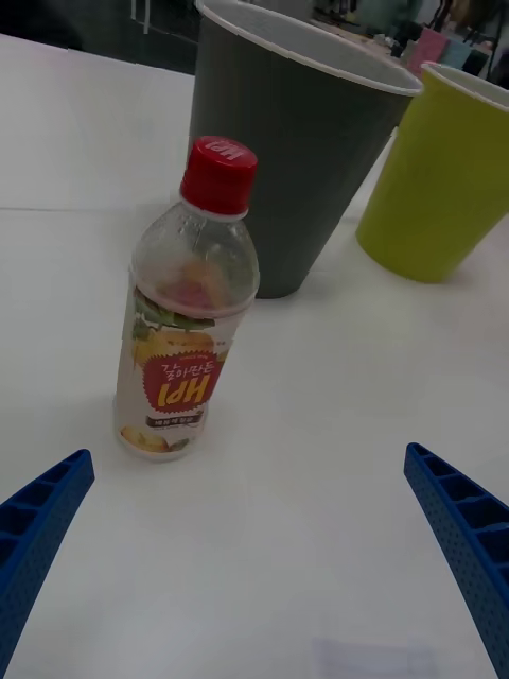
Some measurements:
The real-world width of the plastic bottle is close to 6.1 cm.
